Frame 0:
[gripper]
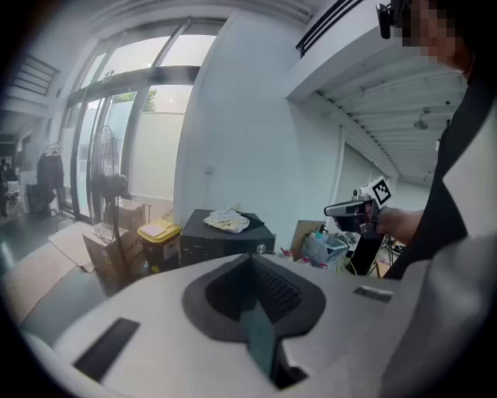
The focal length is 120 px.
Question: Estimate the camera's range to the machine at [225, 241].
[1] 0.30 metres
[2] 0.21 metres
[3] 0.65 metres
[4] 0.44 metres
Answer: [3]

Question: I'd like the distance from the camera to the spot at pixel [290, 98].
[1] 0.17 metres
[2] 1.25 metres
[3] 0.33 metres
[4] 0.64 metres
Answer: [2]

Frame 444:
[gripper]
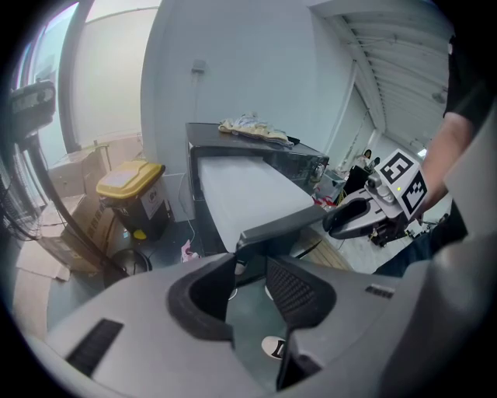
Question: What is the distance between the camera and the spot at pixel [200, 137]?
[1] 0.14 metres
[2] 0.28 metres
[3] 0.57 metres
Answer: [2]

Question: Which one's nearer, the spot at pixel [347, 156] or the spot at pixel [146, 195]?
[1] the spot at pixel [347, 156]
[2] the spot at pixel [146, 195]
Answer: [2]

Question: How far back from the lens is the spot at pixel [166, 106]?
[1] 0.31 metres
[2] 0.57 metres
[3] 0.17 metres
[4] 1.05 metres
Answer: [2]

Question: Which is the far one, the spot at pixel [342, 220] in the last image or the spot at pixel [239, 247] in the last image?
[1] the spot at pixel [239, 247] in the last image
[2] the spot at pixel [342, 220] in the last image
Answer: [2]

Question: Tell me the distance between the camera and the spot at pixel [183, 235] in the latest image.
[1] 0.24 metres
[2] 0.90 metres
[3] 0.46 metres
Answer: [2]

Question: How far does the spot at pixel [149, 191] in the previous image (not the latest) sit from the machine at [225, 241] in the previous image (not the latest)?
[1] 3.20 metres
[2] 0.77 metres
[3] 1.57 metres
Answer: [3]

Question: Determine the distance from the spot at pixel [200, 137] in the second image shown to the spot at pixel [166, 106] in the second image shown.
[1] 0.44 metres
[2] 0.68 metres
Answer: [2]

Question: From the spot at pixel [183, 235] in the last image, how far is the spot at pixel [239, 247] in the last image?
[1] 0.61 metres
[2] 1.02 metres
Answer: [2]

